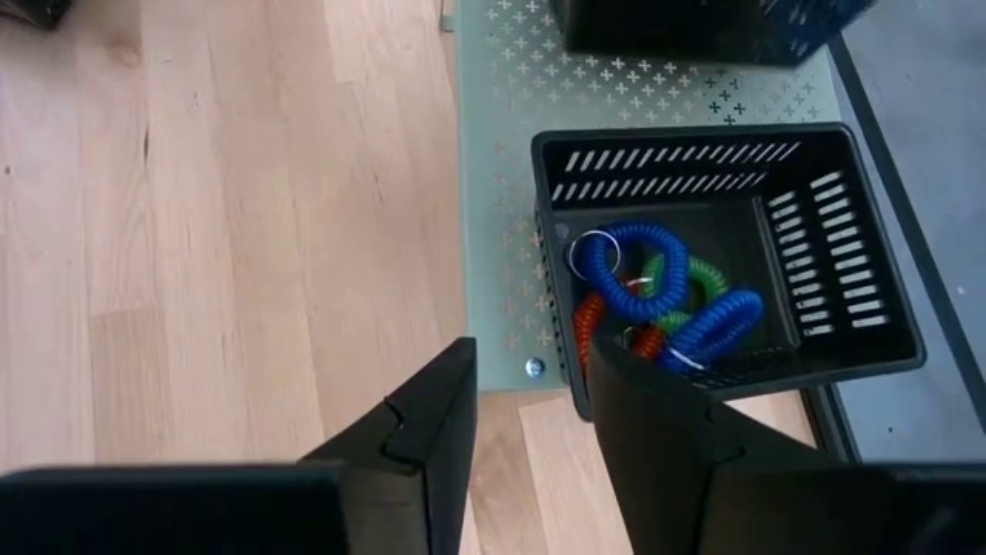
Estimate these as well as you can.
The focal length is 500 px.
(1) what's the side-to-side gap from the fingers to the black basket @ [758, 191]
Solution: Roughly 132 mm to the right.
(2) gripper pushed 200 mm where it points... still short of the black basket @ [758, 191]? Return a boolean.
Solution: false
